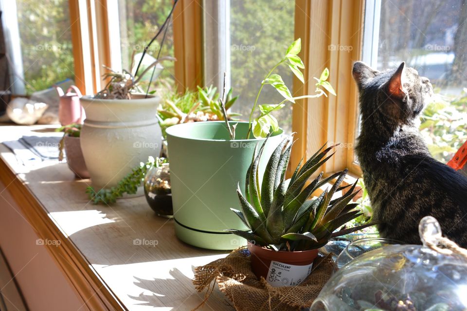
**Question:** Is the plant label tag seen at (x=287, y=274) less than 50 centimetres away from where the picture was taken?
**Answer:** No

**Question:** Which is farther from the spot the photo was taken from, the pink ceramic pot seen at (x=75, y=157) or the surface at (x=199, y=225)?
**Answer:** The pink ceramic pot seen at (x=75, y=157)

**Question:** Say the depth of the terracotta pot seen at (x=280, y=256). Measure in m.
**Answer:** Roughly 0.935 metres

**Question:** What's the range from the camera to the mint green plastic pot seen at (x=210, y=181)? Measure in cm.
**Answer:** Roughly 107.2 centimetres

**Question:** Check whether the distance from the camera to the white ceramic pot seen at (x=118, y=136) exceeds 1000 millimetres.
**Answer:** Yes

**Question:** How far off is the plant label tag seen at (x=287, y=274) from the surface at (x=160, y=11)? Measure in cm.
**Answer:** Roughly 135.7 centimetres

